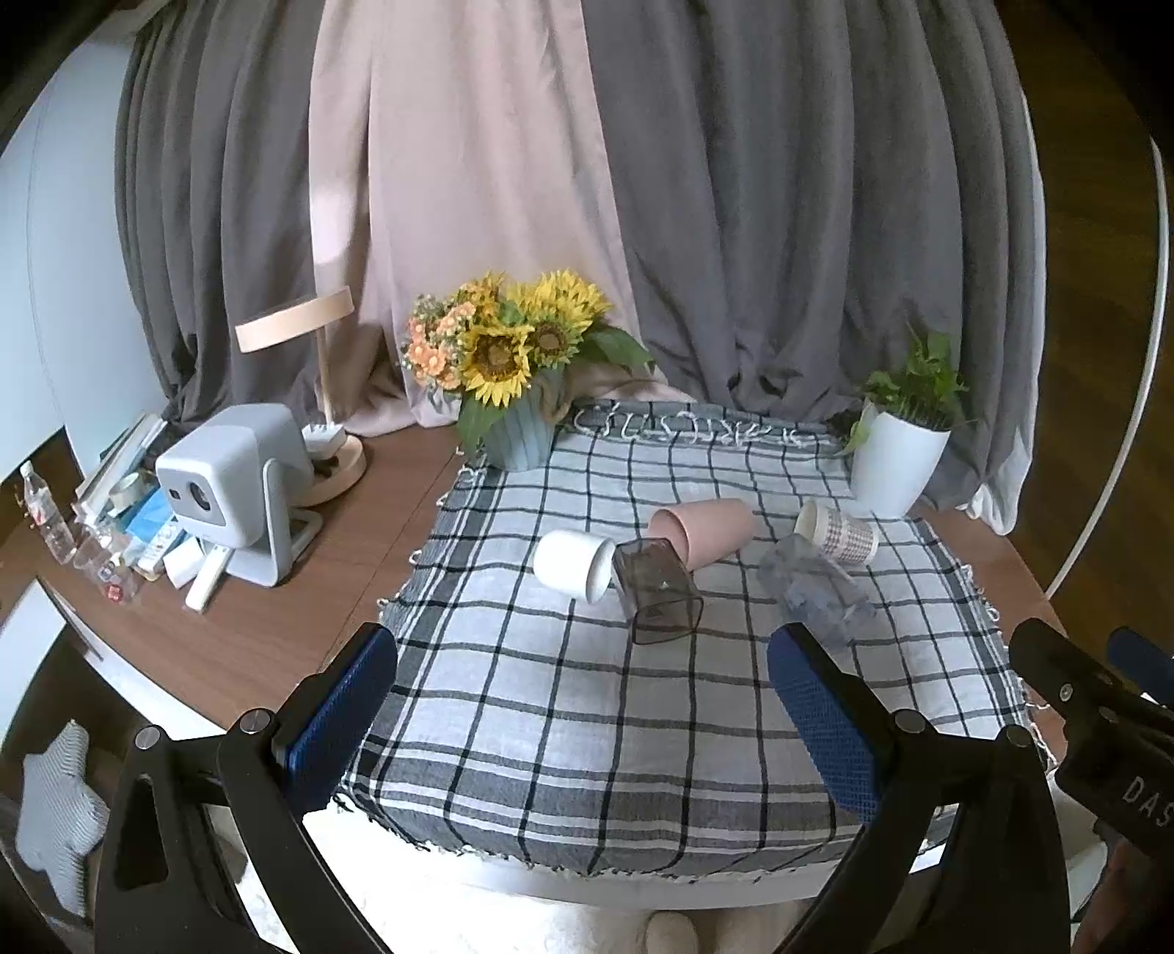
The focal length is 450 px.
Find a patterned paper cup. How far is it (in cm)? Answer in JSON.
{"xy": [837, 529], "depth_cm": 45.1}
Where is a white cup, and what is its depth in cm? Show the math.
Location: (573, 563)
Opposite edges: (566, 596), (580, 532)
Size in the image = sqrt((580 - 566)^2 + (596 - 532)^2) = 66 px
Actual size: about 6.2 cm
Distance = focal length * actual size / size in the image = 450 * 6.2 / 66 = 42.3 cm
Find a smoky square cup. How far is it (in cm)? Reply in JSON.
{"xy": [655, 600], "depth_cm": 40.5}
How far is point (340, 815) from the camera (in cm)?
27.4
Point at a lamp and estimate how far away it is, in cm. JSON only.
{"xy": [323, 441], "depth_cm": 62.7}
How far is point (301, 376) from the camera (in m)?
0.774
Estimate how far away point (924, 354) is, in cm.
47.5
